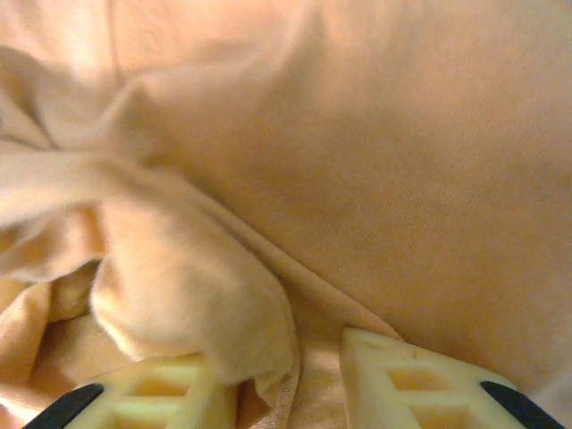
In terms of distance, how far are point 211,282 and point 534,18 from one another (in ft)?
0.28

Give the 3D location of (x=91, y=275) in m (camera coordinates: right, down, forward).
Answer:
(-0.059, 0.018, 0.104)

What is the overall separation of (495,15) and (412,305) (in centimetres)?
6.6

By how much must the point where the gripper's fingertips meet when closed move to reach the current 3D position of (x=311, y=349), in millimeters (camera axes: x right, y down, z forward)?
(5, -1, -4)

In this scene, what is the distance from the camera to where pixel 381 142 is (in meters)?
0.08

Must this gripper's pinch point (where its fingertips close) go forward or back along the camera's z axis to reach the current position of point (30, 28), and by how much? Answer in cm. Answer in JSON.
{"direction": "forward", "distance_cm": 2.3}

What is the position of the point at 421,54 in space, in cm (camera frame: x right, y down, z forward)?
(3.1, -3.7, 8.0)

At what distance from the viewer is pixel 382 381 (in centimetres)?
6.5

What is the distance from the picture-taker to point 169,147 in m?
0.10

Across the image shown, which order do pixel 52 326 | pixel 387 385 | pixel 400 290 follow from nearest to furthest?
pixel 387 385 < pixel 400 290 < pixel 52 326

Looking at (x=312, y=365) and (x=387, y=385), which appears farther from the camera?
(x=312, y=365)

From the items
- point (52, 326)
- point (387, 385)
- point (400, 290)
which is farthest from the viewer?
point (52, 326)

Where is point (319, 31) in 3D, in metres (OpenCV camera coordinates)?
(0.008, -0.044, 0.084)

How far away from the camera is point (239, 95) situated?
0.295ft

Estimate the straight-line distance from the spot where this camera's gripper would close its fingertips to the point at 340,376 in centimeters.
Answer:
1.5

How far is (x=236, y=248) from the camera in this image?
0.09 metres

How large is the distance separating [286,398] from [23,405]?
0.246 ft

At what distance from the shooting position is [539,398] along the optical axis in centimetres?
8.2

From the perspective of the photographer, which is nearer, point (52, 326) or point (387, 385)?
point (387, 385)

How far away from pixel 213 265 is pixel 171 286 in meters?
0.01

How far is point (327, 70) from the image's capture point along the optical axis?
0.279ft

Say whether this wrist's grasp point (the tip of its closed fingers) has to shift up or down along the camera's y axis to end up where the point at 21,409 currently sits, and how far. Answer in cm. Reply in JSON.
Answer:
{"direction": "down", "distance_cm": 2.0}

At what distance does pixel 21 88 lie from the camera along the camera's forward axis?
0.375 feet

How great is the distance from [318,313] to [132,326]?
44 millimetres

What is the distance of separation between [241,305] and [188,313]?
0.45 inches

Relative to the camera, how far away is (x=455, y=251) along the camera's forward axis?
3.23 inches

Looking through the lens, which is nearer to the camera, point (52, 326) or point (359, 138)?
point (359, 138)
